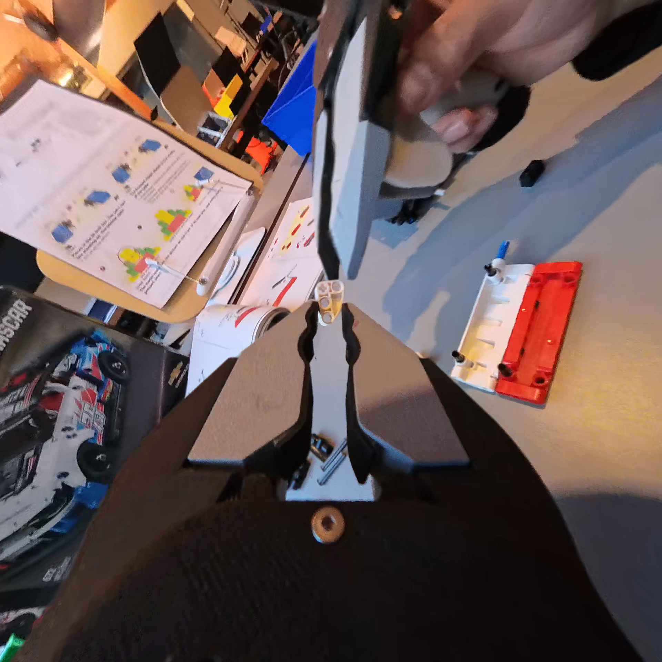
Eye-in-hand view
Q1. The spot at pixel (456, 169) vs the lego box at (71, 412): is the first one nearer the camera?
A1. Yep.

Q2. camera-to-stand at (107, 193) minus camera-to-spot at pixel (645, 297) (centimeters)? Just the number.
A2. 30.3

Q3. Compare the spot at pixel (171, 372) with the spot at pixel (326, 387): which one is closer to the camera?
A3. spot at pixel (326, 387)

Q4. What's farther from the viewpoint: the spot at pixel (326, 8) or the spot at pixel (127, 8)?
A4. spot at pixel (127, 8)

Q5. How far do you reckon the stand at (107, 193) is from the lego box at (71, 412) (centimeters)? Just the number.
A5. 34.5

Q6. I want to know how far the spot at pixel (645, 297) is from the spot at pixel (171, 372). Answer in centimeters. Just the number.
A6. 57.4

